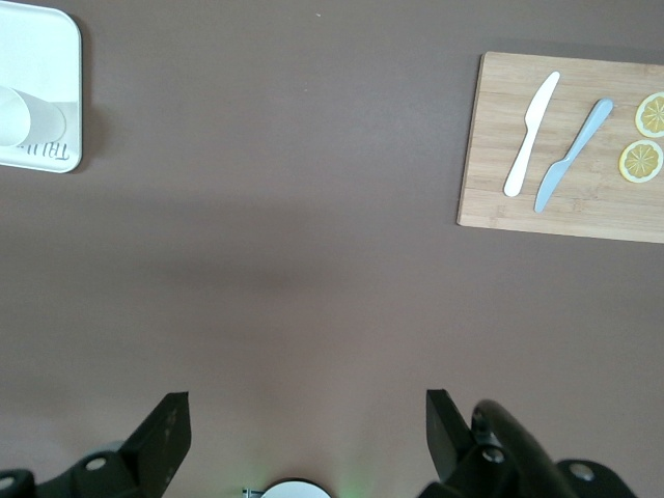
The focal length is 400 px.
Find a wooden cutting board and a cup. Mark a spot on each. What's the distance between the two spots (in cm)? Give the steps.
Wooden cutting board: pixel (593, 202), depth: about 58.1 cm
Cup: pixel (31, 119), depth: about 53.4 cm
Difference in the image plane: about 79.2 cm
Depth difference = 58.1 - 53.4 = 4.7 cm
Total distance = sqrt(difference in the image plane^2 + depth difference^2) = sqrt(79.2^2 + 4.7^2) = 79.3 cm
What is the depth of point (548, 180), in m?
0.57
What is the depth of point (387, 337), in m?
0.64
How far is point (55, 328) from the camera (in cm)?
65.8
